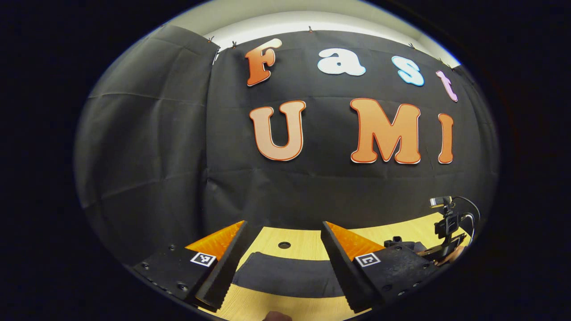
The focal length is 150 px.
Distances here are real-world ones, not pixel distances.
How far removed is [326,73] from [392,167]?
1.906 ft

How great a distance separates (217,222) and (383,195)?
3.099 ft

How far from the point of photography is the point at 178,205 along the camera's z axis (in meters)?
0.524

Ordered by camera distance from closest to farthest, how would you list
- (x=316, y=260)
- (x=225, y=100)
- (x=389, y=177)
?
(x=316, y=260), (x=389, y=177), (x=225, y=100)

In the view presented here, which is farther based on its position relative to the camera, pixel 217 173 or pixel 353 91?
pixel 217 173

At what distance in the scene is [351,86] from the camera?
0.510 metres

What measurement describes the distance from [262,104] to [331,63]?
442 mm

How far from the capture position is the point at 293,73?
0.581 metres

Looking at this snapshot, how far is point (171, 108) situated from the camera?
0.468 m

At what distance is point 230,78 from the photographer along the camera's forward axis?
2.228ft

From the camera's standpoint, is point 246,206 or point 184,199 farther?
point 246,206

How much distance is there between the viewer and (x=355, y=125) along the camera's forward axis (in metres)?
0.536

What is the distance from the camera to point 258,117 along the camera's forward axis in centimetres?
68.1

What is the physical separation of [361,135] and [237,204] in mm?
790

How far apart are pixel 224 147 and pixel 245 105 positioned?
0.288 m

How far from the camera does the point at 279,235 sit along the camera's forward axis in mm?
621

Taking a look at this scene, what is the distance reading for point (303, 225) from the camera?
2.485 feet

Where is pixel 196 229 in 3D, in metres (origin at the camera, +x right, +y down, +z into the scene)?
(-0.490, 0.414, 0.597)

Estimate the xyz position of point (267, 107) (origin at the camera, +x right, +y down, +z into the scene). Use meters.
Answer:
(-0.091, -0.316, 0.660)

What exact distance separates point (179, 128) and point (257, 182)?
53.0 centimetres

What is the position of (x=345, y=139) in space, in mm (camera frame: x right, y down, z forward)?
(255, -116, 564)

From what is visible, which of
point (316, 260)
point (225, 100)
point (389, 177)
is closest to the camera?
point (316, 260)
